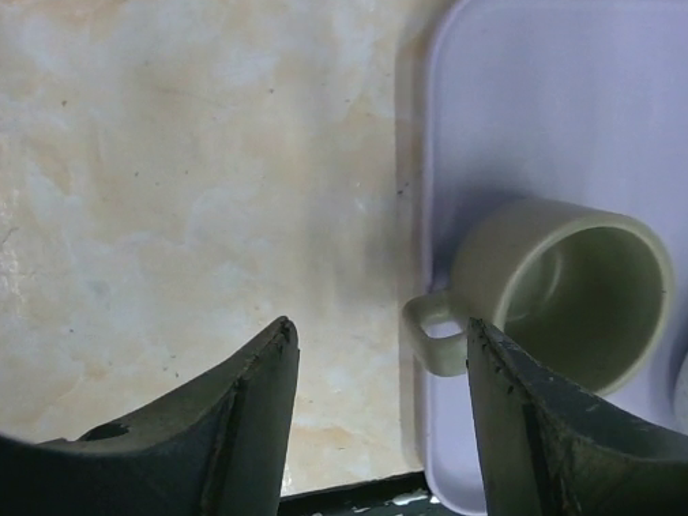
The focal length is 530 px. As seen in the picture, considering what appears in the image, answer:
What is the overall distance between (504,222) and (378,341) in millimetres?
71

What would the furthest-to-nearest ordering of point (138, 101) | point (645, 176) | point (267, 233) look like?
point (645, 176) > point (267, 233) > point (138, 101)

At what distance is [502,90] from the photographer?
190mm

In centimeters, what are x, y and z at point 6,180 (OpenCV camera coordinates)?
(-10.4, -2.4, 17.1)

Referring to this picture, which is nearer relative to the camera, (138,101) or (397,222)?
(138,101)

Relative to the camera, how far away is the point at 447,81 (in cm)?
18.5

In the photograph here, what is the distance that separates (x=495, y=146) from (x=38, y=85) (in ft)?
0.496

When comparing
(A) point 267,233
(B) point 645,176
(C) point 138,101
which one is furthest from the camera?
(B) point 645,176

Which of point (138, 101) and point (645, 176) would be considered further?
point (645, 176)

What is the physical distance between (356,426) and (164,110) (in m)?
0.142

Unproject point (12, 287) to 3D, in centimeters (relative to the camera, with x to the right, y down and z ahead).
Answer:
(-10.8, 1.0, 18.0)

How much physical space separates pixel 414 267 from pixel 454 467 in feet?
0.315

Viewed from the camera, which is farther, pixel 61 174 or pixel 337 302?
pixel 337 302

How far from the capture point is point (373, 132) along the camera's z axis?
189mm

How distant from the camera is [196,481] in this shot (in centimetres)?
7.1

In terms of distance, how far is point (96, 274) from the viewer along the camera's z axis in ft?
0.604

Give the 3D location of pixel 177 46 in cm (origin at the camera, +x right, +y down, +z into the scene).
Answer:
(-5.1, -6.6, 16.9)

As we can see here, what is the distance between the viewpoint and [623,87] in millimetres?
199

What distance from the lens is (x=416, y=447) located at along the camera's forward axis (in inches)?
9.05

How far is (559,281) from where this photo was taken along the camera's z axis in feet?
0.670

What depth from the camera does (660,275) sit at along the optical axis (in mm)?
163
